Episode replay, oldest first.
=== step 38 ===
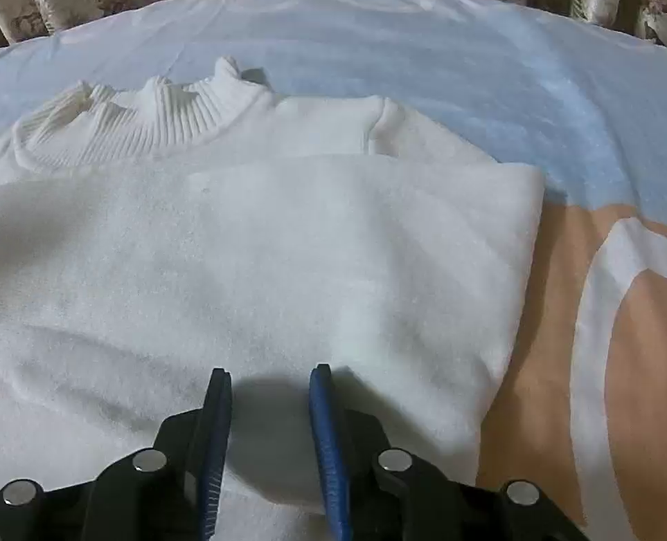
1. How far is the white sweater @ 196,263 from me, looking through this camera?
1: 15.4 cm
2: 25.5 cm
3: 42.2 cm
1
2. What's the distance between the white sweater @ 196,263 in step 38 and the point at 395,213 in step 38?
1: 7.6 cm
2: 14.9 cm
1
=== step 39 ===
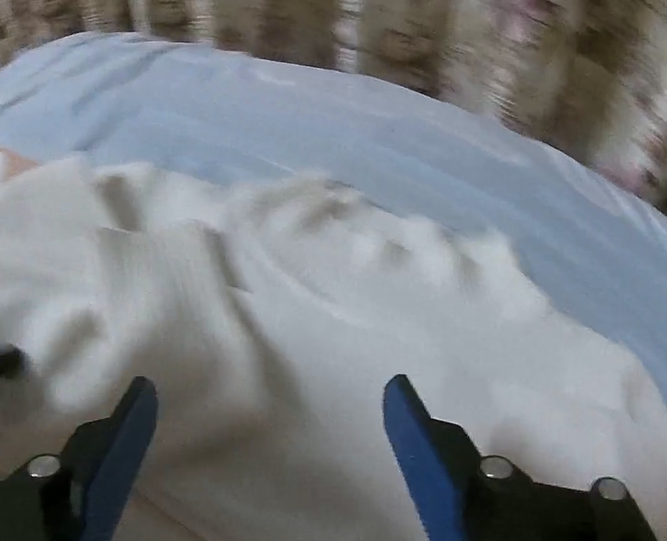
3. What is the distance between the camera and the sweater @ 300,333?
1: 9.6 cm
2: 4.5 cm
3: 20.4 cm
3
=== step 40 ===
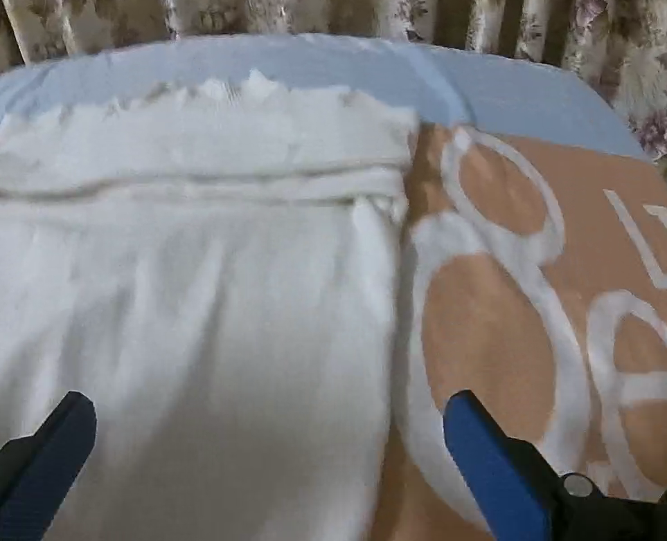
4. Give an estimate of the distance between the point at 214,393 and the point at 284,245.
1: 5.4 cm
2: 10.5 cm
2
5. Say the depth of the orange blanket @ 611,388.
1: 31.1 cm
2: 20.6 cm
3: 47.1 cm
2
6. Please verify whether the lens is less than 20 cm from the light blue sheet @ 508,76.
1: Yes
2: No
2
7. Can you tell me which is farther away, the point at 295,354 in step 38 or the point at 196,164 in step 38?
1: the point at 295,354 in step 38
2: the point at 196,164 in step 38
2
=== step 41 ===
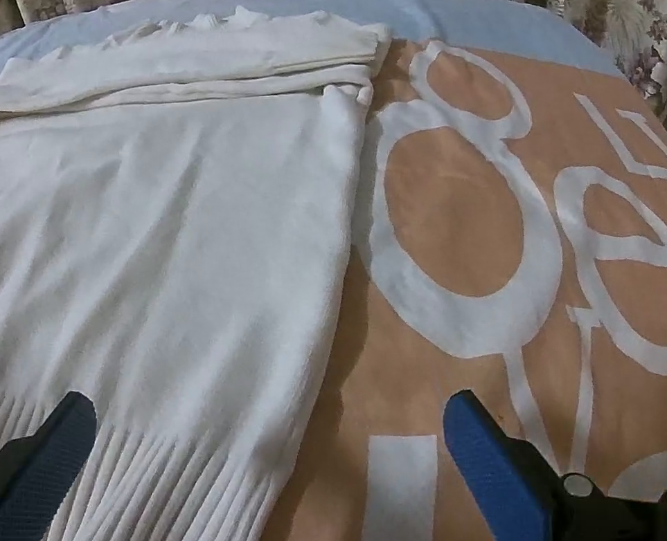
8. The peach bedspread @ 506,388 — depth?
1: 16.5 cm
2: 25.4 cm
1
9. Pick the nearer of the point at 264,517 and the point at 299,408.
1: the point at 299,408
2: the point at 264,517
2
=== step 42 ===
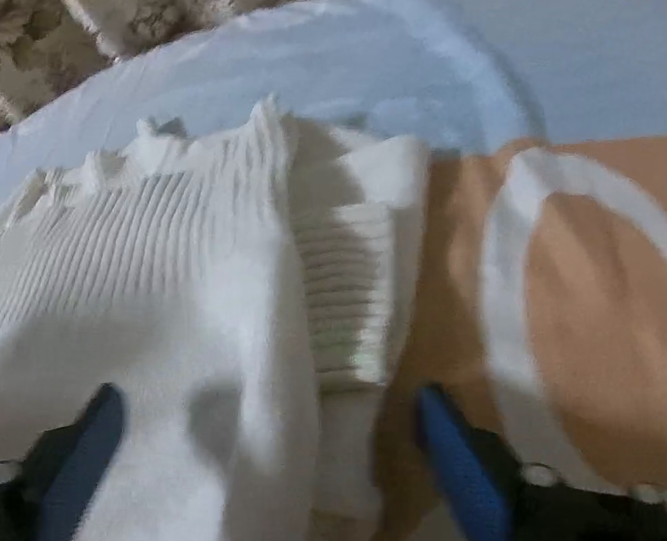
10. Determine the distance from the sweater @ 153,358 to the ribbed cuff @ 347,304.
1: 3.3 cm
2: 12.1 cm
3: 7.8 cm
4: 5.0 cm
3
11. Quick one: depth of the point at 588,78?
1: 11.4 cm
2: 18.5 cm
2
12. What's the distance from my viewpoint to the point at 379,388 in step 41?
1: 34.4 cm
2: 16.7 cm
2
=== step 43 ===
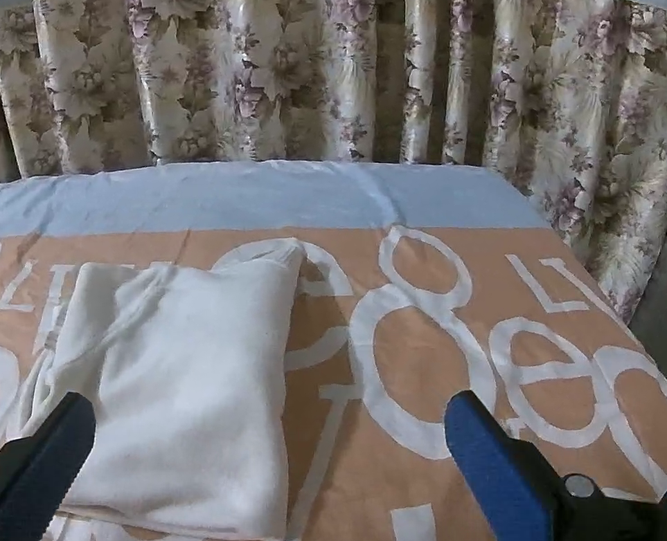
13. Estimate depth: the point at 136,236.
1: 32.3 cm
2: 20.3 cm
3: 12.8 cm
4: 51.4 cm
4
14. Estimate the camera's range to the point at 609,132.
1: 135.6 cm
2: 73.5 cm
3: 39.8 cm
2
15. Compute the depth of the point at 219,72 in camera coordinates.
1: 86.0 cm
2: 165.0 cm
1
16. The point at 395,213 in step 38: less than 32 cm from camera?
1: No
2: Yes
2
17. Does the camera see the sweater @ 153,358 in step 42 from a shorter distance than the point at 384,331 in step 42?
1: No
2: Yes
1
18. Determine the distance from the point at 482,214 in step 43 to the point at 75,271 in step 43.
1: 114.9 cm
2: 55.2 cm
2
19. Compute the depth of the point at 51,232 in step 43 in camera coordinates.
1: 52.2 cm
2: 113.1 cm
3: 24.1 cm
1
